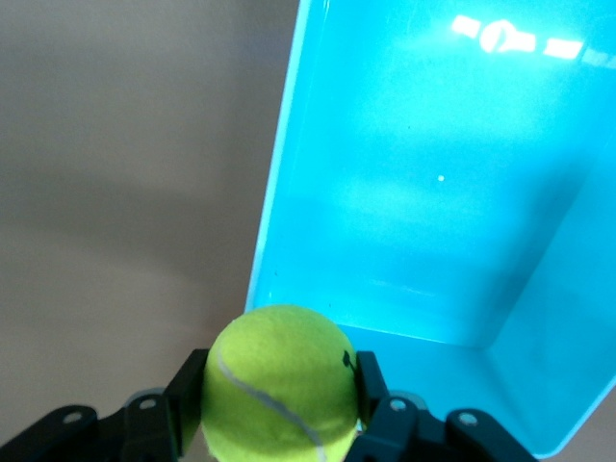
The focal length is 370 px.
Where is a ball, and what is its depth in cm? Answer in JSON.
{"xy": [281, 381], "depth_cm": 12.5}
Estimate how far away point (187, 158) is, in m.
0.28
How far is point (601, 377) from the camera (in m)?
0.24
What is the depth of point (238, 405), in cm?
12.4
